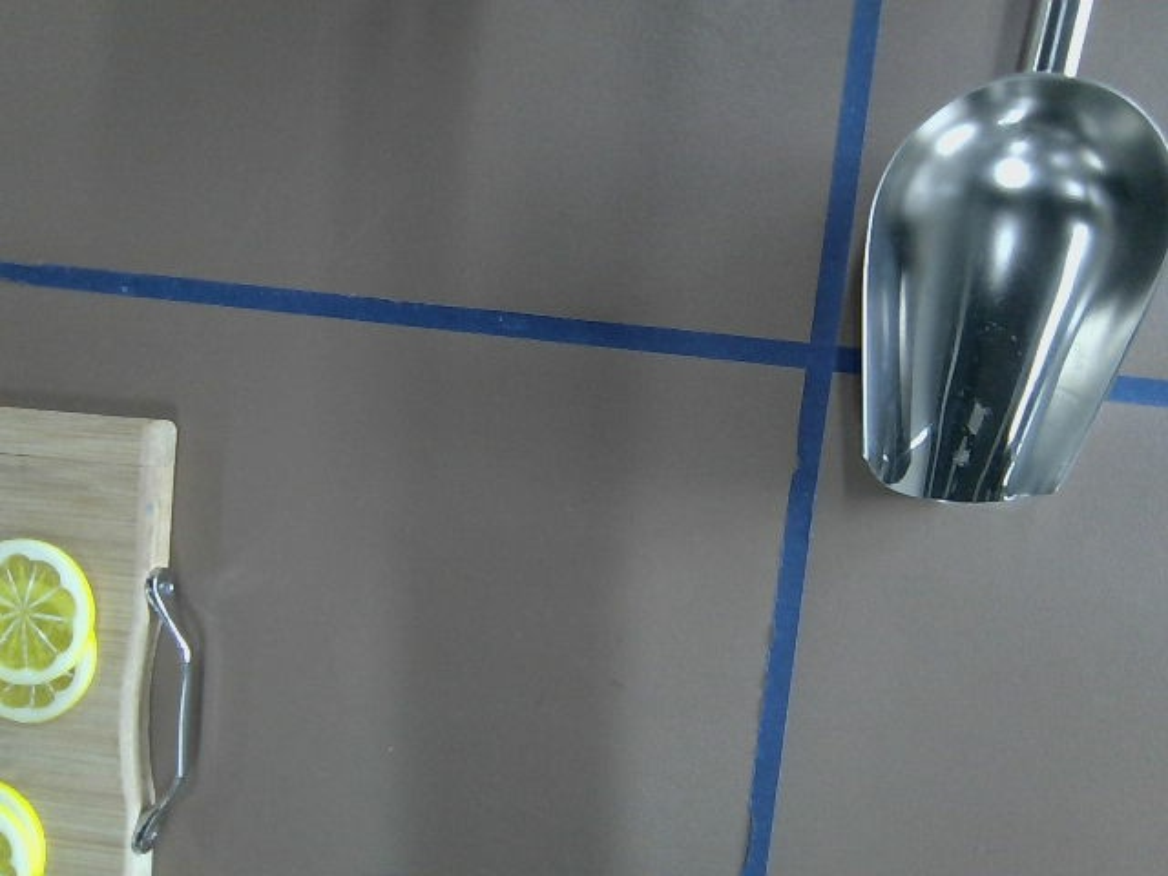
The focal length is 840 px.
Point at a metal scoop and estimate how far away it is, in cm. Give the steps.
Pixel: (995, 309)
Opposite edges: (1014, 73), (1014, 499)
Apparent size = 499 − 73 = 426 px
True size ≈ 14.4 cm
Distance = focal length × true size / apparent size = 840 × 14.4 / 426 = 28.4 cm
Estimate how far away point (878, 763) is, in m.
0.330
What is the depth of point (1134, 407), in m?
0.316
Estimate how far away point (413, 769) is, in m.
0.350
